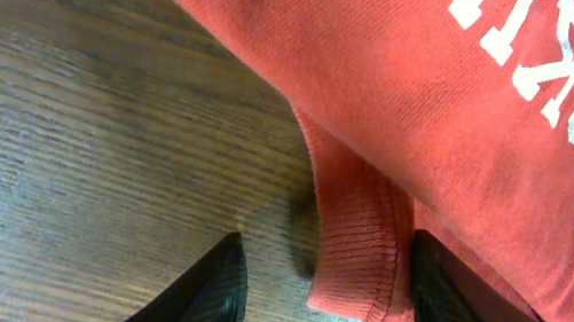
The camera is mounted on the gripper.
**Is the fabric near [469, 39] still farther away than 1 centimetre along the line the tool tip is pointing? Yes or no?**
Yes

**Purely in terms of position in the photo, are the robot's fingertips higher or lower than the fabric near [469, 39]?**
Lower

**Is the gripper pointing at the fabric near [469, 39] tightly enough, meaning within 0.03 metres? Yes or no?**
No

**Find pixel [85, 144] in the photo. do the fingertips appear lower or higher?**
Lower

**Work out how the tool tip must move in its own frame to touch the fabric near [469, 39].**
0.035 metres right, 0.049 metres up, 0.021 metres forward

